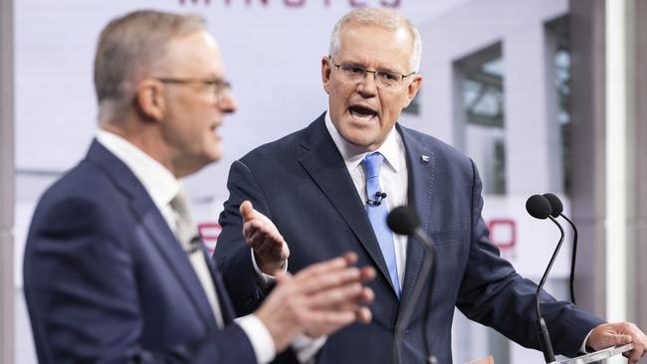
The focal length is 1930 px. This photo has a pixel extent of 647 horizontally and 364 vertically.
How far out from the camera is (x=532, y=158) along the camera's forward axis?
29.5ft

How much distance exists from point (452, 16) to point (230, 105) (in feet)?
19.4

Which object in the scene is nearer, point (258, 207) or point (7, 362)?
point (258, 207)

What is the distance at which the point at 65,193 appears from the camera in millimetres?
2750

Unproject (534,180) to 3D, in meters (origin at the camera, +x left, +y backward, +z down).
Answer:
(-0.98, -9.02, -0.01)

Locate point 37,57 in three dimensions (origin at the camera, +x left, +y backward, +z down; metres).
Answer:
(1.19, -8.02, -0.52)

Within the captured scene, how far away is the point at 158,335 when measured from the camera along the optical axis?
2.84 meters

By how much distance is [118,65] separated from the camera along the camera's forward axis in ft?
9.58

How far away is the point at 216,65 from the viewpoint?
3.04m

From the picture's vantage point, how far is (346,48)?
187 inches

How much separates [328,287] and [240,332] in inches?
6.2

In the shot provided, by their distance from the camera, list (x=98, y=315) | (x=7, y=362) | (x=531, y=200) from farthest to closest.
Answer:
(x=7, y=362)
(x=531, y=200)
(x=98, y=315)

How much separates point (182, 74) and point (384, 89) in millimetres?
1831

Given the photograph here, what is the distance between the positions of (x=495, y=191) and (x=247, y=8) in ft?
4.84

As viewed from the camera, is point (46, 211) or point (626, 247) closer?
point (46, 211)

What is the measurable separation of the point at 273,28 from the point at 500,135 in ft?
4.09

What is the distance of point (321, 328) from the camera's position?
277 centimetres

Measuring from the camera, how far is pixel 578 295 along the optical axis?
941cm

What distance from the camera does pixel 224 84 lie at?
3.06 metres

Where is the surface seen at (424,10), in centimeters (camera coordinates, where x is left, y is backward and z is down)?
(-46, -880, -78)

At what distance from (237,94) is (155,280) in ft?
18.2

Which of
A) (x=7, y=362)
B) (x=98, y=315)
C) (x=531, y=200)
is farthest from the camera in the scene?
(x=7, y=362)

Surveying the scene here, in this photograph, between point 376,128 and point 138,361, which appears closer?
point 138,361
